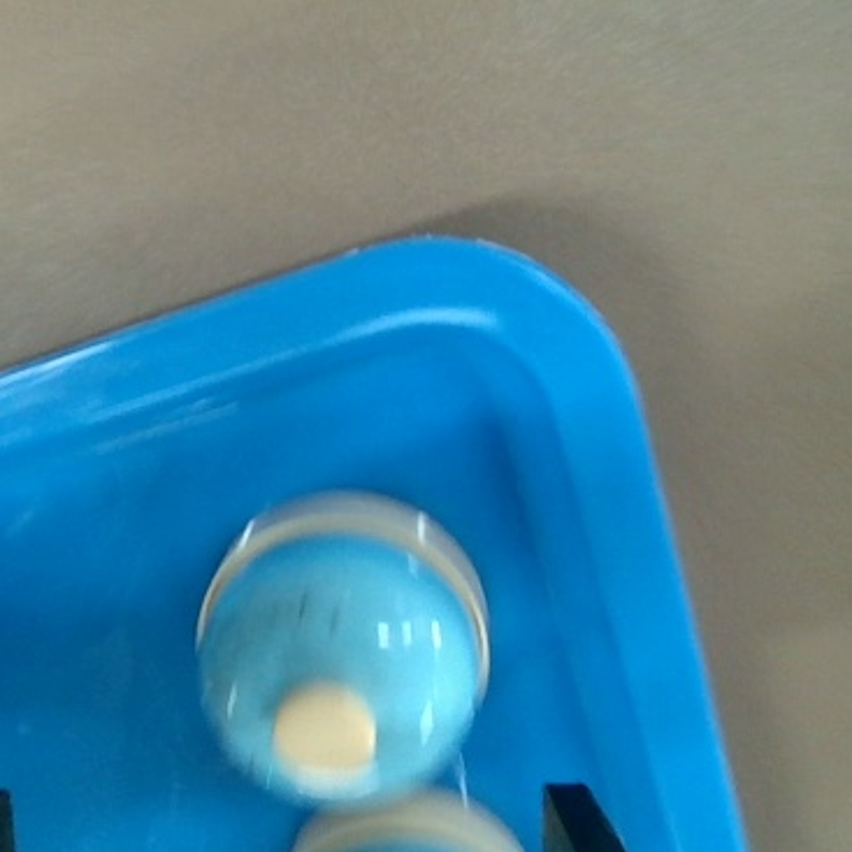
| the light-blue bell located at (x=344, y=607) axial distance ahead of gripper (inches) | 0.6 |
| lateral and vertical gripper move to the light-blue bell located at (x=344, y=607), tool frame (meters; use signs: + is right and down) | (+0.012, -0.033) |
